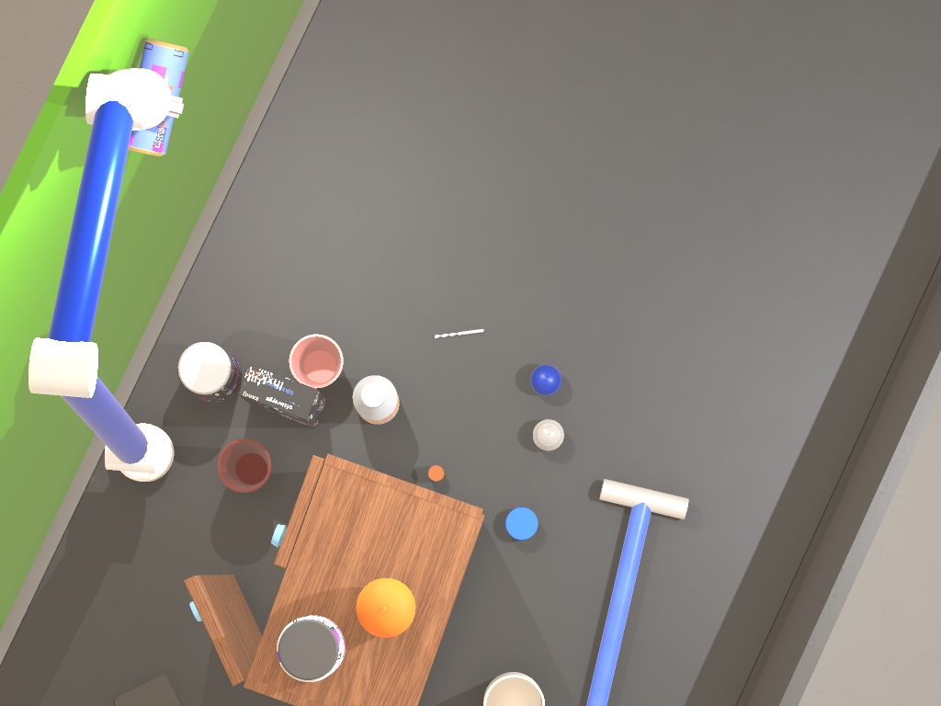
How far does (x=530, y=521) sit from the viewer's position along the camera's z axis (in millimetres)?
3248

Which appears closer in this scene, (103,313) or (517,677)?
(517,677)

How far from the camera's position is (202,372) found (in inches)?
124.08

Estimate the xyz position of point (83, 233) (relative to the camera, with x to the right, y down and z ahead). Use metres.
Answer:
(-0.401, -0.124, 2.659)

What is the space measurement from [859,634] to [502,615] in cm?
97.7

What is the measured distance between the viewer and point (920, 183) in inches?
130.16

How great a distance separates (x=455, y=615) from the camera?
10.695 ft

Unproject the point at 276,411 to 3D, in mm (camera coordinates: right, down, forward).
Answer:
(-241, 72, 3185)

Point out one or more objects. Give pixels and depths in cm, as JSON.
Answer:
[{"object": "hammer", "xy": [627, 573], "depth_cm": 323.9}, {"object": "cap", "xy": [436, 473], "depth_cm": 325.0}]

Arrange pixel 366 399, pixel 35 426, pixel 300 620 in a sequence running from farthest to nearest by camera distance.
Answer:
1. pixel 35 426
2. pixel 366 399
3. pixel 300 620

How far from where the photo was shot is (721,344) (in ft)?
10.790

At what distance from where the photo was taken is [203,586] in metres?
2.838

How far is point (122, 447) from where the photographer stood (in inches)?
118.06

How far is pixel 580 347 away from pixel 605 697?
1.460ft

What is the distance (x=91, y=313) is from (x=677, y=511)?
0.936 meters

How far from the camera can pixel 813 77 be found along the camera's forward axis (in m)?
3.318

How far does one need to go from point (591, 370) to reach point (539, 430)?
0.110 m

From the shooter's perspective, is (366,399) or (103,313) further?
(103,313)
